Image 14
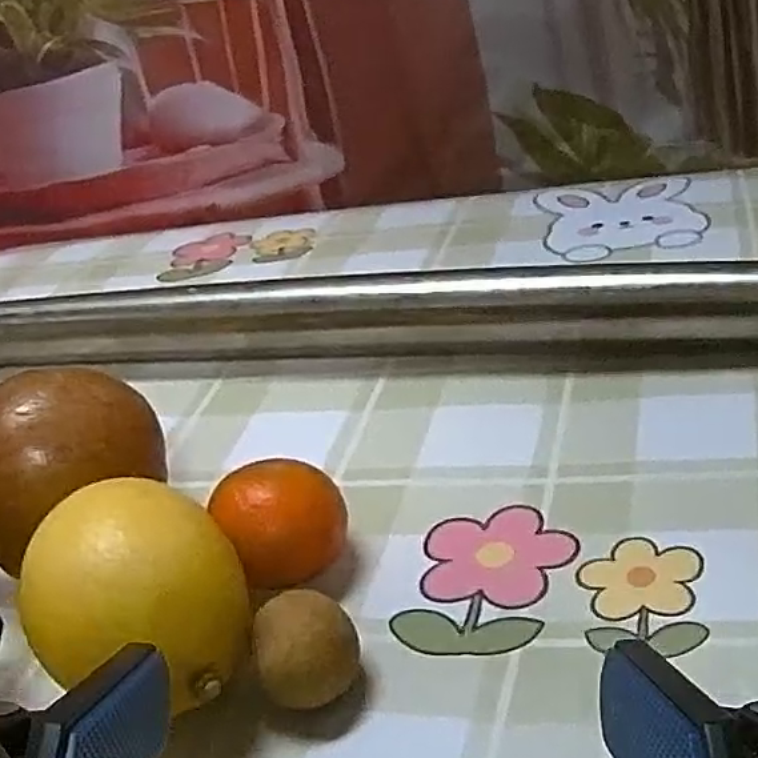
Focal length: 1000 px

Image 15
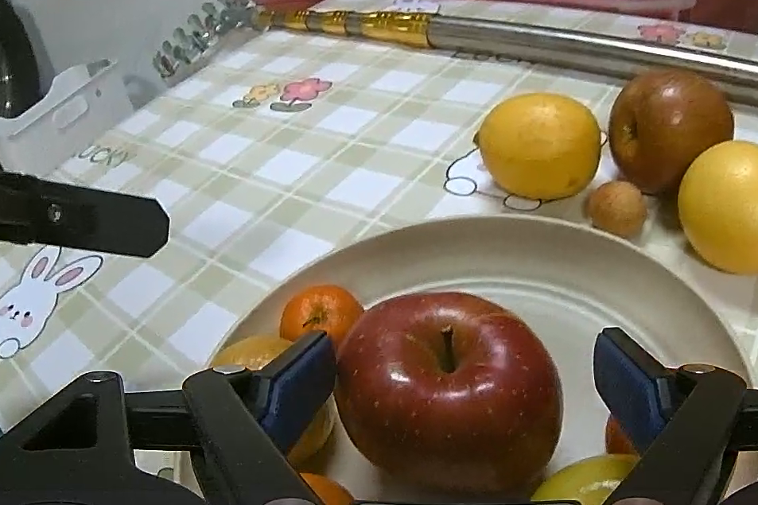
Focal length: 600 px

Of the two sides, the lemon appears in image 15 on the right.
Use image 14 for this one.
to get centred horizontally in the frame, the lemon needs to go right.
